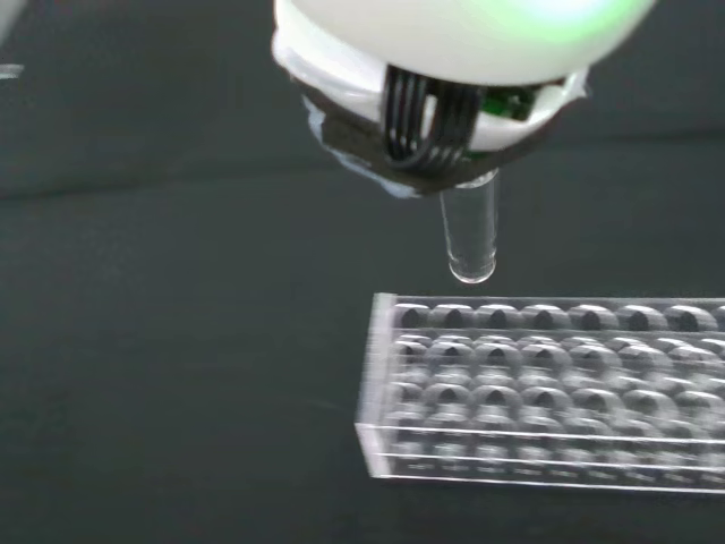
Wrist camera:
- I need to know: is point (403, 364) nearer the camera than point (11, 258) is? (Y/N)
- Y
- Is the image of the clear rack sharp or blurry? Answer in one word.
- Blurry
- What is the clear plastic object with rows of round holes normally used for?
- Holding test tubes
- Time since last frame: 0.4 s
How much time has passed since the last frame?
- 0.4 s have passed since the last frame.
- Which is the more faraway one, point (603, 228) or point (248, 53)?
- point (248, 53)
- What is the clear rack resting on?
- The clear rack is resting on a dark surface.
- I need to know which of point (360, 189) and the rack at (544, 391) is farther from the camera.
- point (360, 189)
- What is the true 3D distance from point (360, 189) to the rack at (544, 391)? [cm] Round it.
- 22 cm
